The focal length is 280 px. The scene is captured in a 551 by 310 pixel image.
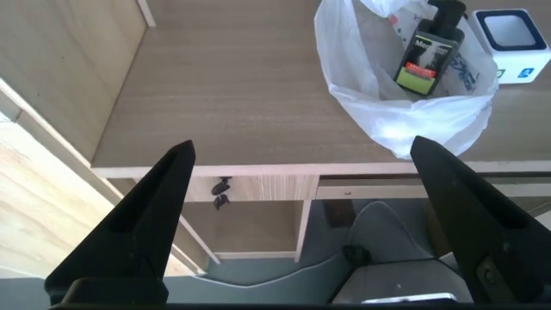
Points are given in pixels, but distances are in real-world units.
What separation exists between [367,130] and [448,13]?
175 mm

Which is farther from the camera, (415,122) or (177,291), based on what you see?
(177,291)

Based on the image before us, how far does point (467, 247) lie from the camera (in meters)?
0.09

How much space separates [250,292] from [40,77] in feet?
2.77

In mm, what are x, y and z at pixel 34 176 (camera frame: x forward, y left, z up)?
(367, 308, -19)

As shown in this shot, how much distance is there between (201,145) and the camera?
39.3cm

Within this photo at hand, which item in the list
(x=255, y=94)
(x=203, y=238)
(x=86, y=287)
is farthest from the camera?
(x=203, y=238)

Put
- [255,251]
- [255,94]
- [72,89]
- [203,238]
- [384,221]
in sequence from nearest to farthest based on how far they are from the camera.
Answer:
1. [72,89]
2. [255,94]
3. [203,238]
4. [255,251]
5. [384,221]

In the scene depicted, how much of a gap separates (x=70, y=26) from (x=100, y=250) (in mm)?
386

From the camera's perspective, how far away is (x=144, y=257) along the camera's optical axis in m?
0.09

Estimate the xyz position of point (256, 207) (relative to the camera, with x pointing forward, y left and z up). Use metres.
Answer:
(0.979, 0.056, -0.156)

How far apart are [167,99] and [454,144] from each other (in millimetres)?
407

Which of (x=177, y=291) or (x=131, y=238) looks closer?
(x=131, y=238)

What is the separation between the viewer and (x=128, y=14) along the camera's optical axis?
1.570 ft

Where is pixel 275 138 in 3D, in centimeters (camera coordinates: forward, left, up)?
(39.9, -0.4, 3.3)

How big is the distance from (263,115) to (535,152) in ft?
1.23

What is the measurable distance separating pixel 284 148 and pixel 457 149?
0.22m

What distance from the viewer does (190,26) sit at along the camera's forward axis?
0.55m

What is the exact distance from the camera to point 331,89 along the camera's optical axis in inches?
15.58

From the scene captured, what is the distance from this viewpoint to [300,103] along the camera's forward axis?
434mm

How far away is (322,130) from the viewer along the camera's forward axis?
40.5cm

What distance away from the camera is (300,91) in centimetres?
44.8
